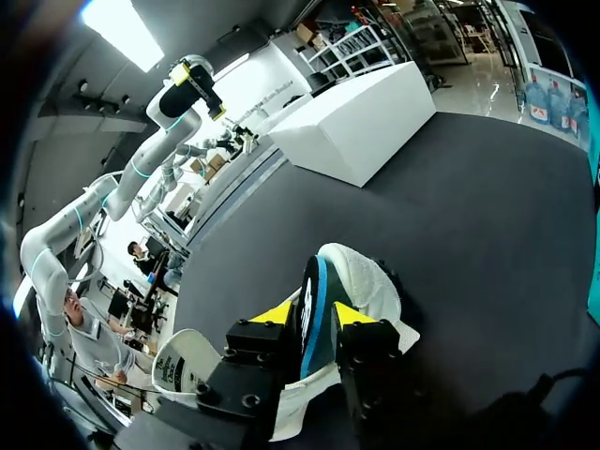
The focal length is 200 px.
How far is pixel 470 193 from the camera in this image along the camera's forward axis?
0.196m

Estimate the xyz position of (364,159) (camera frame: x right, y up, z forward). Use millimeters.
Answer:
(86, 122, 316)

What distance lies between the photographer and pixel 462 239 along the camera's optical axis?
17.4 cm

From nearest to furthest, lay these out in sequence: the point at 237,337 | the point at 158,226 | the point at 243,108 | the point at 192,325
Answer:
1. the point at 237,337
2. the point at 192,325
3. the point at 158,226
4. the point at 243,108

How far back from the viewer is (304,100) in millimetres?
1150

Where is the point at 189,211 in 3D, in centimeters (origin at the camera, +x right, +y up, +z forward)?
(-272.6, 42.3, 369.1)

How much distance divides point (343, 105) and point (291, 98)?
14.555 feet

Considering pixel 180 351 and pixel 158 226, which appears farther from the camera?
pixel 158 226

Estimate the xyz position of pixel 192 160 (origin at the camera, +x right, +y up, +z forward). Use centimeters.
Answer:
(-263.6, 151.7, 349.3)

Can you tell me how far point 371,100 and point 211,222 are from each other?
103.4cm

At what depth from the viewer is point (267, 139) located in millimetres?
1576

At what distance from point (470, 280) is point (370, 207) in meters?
0.187

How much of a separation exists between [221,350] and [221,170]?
4286 mm

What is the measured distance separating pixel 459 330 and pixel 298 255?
263 millimetres

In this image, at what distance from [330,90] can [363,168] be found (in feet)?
1.364

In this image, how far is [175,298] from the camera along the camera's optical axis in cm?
295.8

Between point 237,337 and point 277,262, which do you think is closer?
point 237,337

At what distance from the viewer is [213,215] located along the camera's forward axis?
40.19 inches

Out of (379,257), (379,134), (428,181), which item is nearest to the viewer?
(379,257)

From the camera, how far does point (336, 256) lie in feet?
0.374

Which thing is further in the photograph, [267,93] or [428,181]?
[267,93]

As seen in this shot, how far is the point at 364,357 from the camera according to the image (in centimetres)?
6.4

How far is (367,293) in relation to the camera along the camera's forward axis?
0.105 meters
